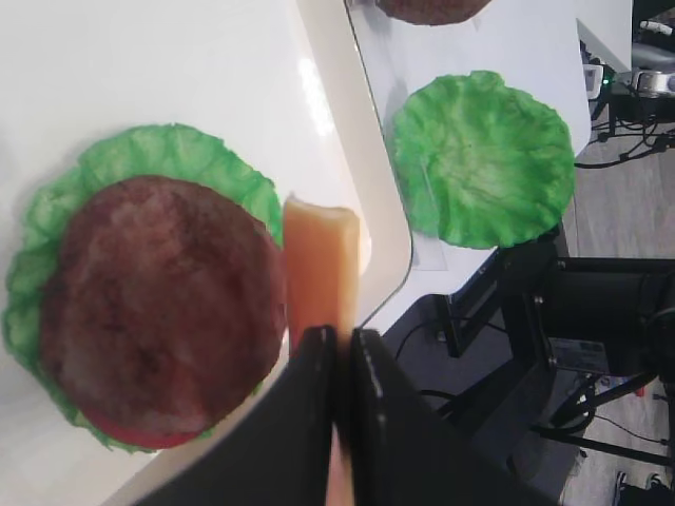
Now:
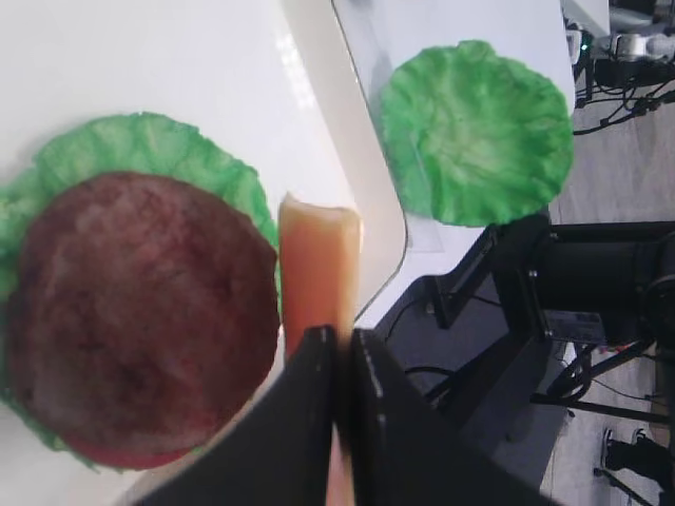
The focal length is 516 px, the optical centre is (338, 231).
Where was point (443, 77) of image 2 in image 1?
[454, 104]
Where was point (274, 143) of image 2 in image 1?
[292, 159]
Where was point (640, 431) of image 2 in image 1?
[655, 476]
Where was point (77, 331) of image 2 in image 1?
[104, 314]
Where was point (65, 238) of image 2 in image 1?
[100, 230]
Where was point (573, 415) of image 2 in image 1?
[585, 456]
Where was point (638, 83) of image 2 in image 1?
[659, 120]
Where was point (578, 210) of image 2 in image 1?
[597, 244]
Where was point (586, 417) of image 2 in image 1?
[599, 459]
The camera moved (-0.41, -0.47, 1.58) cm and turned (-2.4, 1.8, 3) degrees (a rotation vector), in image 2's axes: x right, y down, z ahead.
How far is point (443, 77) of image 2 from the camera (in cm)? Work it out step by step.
In image 1: (454, 104)
Lens distortion: small
Corrected for the turn = (454, 104) rotated by (2.4, -1.8, -3) degrees = (431, 76)
Disparity in x = 431 - 443 = -12 px
Pixels from centre = 431 - 338 = 93 px
Depth = (focal length * move right - pixels from centre * move ahead) / disparity = (516 * (-0.41) - 93 * 1.58) / (-12) = (-211.56 - 146.94) / (-12) = -358.5 / (-12) = 29.9 cm
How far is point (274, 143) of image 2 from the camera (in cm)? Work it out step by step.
In image 1: (292, 159)
Lens distortion: small
Corrected for the turn = (292, 159) rotated by (2.4, -1.8, -3) degrees = (271, 140)
Disparity in x = 271 - 274 = -3 px, too small to triangulate
Estimated depth: about 25.6 cm
